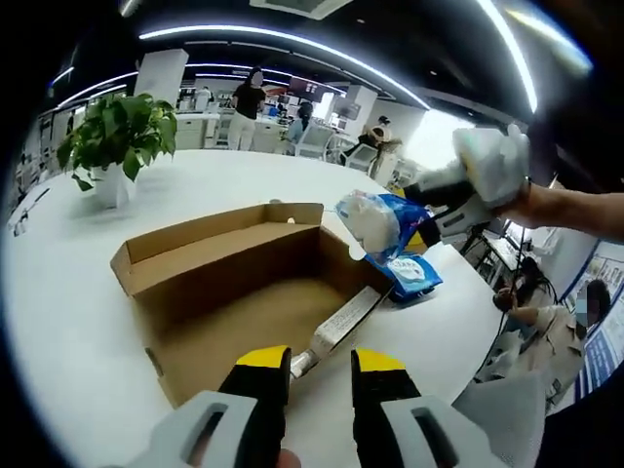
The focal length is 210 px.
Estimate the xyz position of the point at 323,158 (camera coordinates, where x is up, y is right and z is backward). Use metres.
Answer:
(1.315, 0.022, -2.627)

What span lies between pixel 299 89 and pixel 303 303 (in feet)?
10.445

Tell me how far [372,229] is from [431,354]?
0.265 meters

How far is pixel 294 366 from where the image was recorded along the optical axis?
20.2cm

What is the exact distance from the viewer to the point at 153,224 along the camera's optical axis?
32.9 cm

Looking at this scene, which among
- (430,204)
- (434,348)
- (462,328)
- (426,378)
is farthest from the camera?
(462,328)

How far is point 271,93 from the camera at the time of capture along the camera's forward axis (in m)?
4.147

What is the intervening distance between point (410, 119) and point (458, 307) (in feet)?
17.678

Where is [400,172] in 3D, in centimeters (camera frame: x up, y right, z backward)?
(173.5, 167.3, -390.4)

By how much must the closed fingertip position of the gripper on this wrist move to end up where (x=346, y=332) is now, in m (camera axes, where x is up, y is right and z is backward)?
(-0.038, 0.030, -0.092)

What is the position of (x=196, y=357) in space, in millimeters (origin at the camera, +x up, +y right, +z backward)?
(-124, -150, -190)

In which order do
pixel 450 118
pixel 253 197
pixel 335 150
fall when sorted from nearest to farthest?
pixel 253 197, pixel 335 150, pixel 450 118

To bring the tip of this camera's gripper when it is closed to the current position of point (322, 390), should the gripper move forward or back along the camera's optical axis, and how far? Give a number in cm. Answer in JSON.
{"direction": "forward", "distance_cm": 9.0}

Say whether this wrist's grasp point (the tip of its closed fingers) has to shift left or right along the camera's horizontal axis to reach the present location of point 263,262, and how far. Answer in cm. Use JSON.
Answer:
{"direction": "left", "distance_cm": 7.7}

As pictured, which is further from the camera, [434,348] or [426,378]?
[434,348]

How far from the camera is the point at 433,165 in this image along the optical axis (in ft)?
12.814

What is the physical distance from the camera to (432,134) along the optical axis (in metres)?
3.723

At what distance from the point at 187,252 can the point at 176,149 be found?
2972 millimetres

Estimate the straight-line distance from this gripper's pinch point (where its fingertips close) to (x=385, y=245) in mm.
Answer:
121

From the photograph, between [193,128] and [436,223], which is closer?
[436,223]

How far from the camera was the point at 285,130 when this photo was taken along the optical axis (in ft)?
8.362

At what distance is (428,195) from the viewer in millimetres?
223

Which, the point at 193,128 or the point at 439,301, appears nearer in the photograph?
the point at 439,301

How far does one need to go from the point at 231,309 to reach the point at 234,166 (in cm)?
63.3

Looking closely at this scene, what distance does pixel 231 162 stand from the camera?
0.722 m

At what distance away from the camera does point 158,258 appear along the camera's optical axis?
235mm

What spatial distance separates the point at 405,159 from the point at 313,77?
365.6 cm
